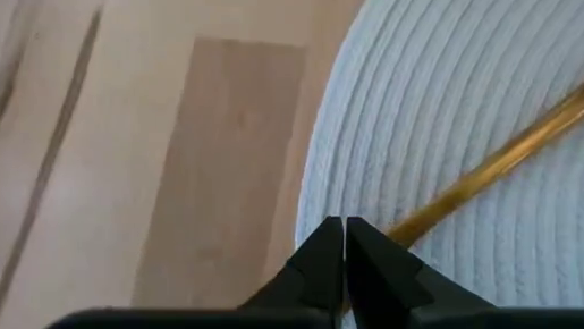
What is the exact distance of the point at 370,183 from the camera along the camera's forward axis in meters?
0.111

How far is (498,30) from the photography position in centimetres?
11.0

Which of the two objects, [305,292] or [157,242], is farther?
[157,242]

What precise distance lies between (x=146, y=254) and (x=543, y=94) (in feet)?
0.451

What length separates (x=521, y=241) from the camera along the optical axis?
102mm

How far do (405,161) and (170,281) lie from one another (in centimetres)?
8.7

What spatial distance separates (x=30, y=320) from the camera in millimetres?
136

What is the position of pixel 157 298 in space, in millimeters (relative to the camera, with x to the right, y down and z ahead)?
(-46, 46, 125)

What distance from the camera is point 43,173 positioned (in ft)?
0.477

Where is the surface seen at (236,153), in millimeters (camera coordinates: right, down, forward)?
(-19, -4, 127)

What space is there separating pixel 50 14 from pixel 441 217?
6.79 inches

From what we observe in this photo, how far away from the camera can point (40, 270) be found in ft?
0.454

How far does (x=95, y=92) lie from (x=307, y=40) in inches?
3.34

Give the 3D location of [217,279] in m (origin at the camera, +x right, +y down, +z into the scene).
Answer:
(-0.025, 0.038, 0.121)

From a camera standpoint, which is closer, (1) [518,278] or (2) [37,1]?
(1) [518,278]

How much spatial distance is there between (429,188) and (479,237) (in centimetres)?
2.0

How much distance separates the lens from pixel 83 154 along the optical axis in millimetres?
142

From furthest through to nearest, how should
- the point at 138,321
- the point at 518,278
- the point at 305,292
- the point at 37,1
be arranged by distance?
the point at 37,1
the point at 518,278
the point at 305,292
the point at 138,321

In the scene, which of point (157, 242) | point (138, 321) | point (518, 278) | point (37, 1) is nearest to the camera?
point (138, 321)

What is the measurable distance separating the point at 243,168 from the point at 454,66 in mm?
75

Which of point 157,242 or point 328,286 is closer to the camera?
point 328,286

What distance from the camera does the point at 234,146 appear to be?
0.128 meters

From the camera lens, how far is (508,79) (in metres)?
0.108
